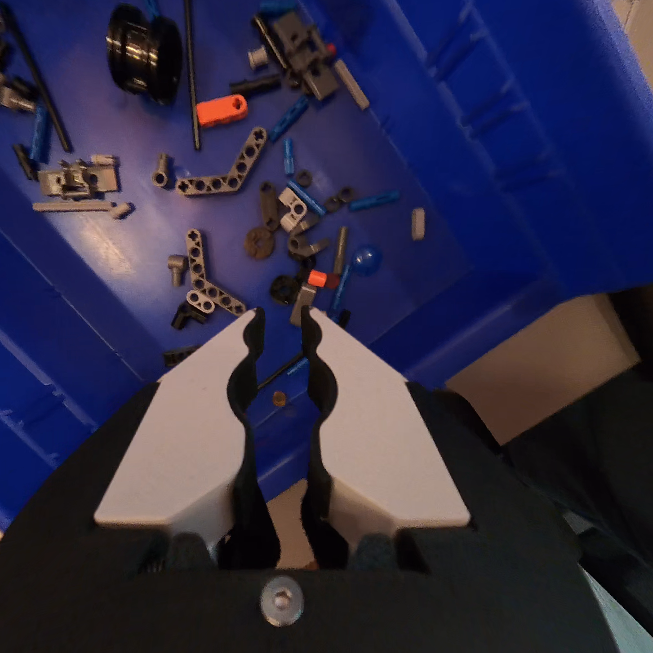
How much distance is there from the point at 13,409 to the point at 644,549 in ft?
1.38

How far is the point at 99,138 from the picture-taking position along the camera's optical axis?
0.17 m

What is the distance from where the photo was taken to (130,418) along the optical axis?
0.08 meters

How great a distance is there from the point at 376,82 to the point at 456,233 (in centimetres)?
7.8

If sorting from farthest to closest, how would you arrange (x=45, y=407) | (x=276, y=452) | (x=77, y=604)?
(x=276, y=452), (x=45, y=407), (x=77, y=604)

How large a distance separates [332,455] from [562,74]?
113 mm

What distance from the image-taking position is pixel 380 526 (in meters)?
0.06

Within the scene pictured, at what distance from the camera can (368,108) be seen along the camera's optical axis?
18.4cm

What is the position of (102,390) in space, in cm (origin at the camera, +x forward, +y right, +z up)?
(16.7, -11.3, -3.3)

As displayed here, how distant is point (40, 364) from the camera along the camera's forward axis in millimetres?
145

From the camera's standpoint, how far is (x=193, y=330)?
0.20m

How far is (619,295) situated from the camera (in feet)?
0.68

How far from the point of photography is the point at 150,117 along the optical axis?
6.85 inches

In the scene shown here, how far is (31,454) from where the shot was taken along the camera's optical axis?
0.12 meters

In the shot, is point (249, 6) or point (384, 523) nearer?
point (384, 523)

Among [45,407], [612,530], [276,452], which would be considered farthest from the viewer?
[612,530]

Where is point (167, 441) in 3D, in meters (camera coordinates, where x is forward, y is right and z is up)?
(0.073, -0.034, -0.025)

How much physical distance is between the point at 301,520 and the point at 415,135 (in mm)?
223

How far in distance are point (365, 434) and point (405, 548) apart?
24 mm

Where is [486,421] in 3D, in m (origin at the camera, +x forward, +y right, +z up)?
(0.227, 0.094, -0.059)

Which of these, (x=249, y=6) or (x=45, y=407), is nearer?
(x=45, y=407)

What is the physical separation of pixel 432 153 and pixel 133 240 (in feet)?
0.49
